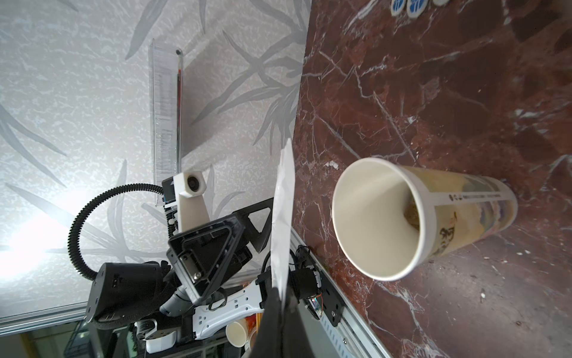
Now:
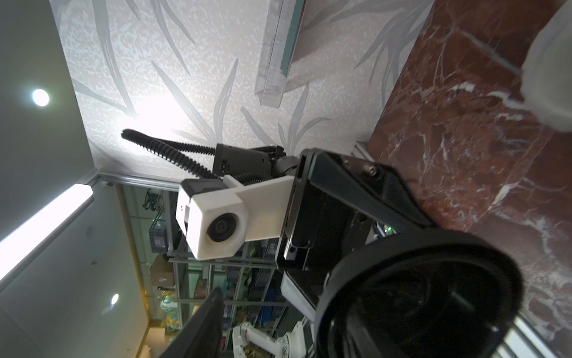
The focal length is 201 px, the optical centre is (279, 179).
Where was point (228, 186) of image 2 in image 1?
moved
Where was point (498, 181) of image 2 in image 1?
hidden
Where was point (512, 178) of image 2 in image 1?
hidden
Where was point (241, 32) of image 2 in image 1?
[123, 135]
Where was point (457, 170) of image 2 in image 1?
hidden
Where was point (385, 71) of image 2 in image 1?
[282, 142]
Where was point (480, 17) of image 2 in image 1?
[328, 109]
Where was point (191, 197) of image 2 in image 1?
moved
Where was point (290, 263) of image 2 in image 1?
moved
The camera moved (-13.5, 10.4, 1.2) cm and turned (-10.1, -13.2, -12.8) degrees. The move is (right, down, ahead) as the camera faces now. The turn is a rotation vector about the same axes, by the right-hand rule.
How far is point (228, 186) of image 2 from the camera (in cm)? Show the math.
In image 1: it moved, so can't triangulate
Estimated depth ≈ 13.7 cm
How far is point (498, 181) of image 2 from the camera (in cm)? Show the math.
In image 1: hidden, so can't triangulate
Estimated depth ≈ 32.7 cm
